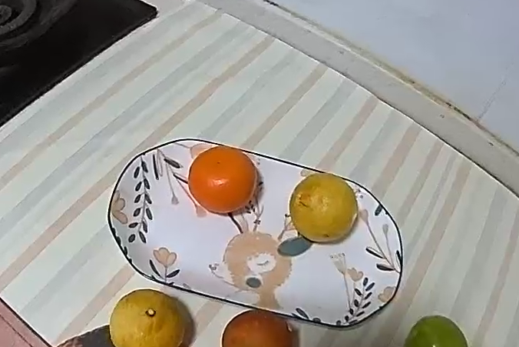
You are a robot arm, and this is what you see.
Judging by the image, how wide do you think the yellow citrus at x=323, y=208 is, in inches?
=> About 2.5in.
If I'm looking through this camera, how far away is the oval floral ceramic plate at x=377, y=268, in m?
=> 0.426m.
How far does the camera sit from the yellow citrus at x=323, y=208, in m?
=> I'd say 0.401m.
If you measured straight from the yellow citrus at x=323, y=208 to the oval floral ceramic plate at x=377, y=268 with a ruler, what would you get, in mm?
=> 88mm or so.
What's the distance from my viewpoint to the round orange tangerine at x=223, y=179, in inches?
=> Its depth is about 16.3in.
